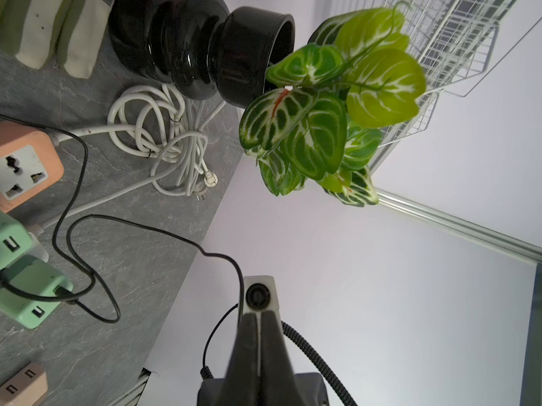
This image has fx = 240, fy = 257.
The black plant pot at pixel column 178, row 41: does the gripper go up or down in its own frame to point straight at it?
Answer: Up.
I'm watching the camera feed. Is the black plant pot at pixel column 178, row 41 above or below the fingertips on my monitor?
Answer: Above.
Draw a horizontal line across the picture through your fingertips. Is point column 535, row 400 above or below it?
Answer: Below.
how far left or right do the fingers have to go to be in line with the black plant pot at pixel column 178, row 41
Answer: 7.0 centimeters to the left.
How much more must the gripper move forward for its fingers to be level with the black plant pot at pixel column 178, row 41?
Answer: 20.3 centimeters.
